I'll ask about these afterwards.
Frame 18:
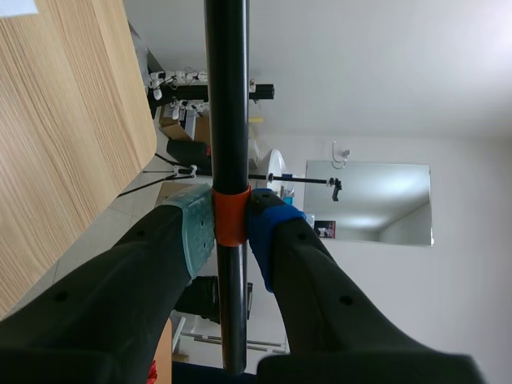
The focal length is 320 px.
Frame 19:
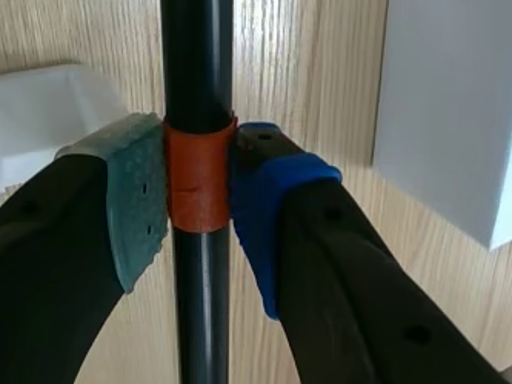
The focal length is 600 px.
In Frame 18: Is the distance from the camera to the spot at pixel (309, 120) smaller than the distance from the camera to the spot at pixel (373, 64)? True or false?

False.

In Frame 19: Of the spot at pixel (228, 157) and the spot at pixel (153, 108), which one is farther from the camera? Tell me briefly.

The spot at pixel (153, 108) sits farther back.

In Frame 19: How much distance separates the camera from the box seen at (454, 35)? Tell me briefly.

It's about 0.24 metres away.

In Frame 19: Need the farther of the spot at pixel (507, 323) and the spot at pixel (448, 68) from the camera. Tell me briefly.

the spot at pixel (507, 323)

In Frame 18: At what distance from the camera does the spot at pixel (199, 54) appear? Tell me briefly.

Maybe 1.88 metres.

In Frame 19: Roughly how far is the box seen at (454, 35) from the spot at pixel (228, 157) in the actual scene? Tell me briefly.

Somewhere around 0.16 metres.

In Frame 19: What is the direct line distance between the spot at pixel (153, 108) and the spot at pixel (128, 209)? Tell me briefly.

It's about 0.14 metres.

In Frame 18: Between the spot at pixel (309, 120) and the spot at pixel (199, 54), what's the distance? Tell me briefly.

Somewhere around 0.94 metres.

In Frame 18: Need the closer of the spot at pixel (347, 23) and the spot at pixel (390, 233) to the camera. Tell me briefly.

The spot at pixel (347, 23) is in front.

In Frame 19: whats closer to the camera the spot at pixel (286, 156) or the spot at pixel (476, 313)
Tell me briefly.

The spot at pixel (286, 156) is closest.

